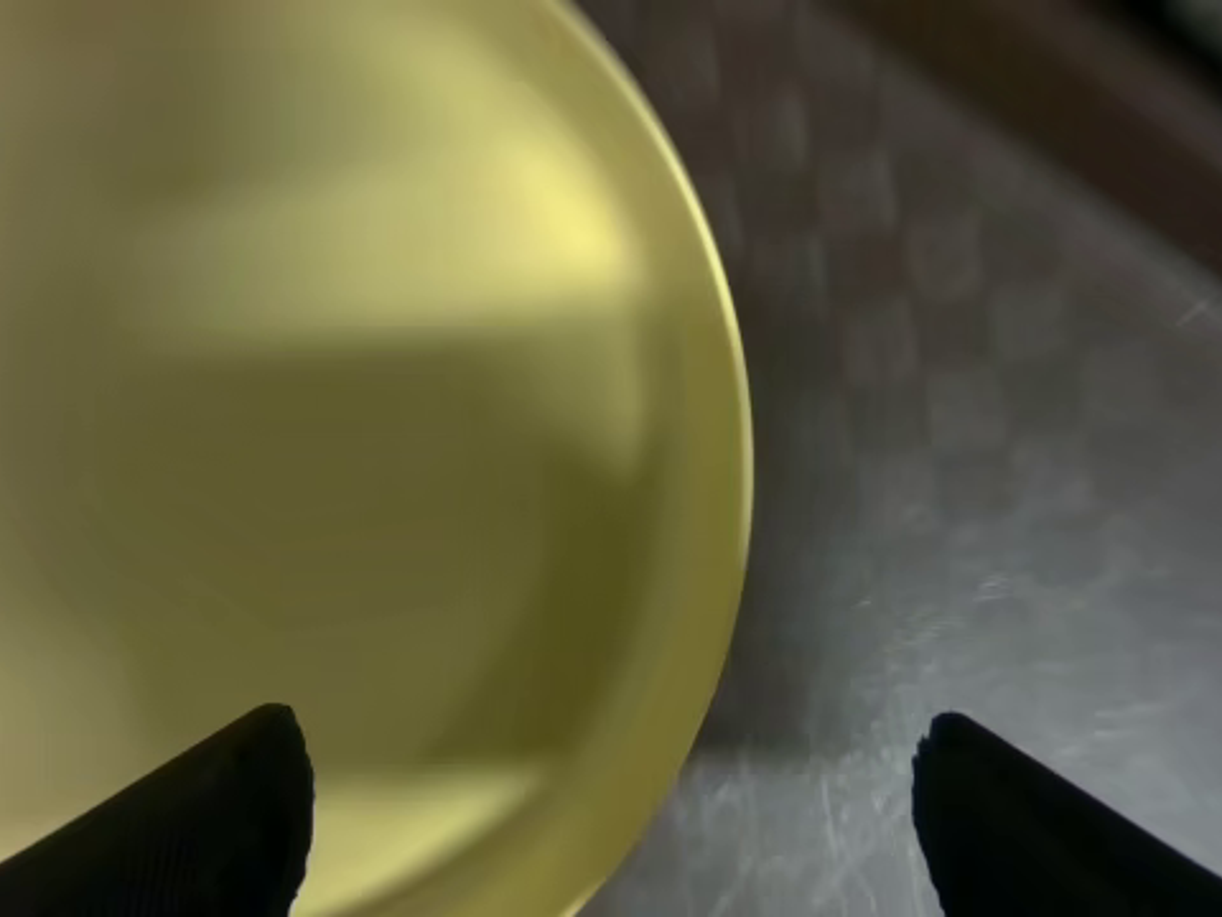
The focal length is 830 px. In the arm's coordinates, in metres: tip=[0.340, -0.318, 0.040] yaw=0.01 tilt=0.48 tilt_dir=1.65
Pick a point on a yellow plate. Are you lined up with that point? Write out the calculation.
Yellow plate: at (268, 390)
Going straight down, the gripper lands at: (615, 669)
Error right in the picture ≈ -0.060 m
Error up in the picture ≈ 0.046 m
Picture right, in the arm's axes = (cos(yaw), sin(yaw)) = (cos(0.01), sin(0.01)) = (1.000, 0.010)
Picture up, in the arm's axes = (-sin(yaw), cos(yaw)) = (-0.010, 1.000)
Move = error right × picture right + error up × picture up = -0.060 × (1.000, 0.010) + 0.046 × (-0.010, 1.000) = (-0.060, 0.045) m
Target = tip + move = (0.340, -0.318) + (-0.060, 0.045) = (0.280, -0.273) m
Distance to move = √((-0.060)² + 0.045²) = 0.075 m
Lined up (within 0.02 m)? 0.075 ≥ 0.02, so no
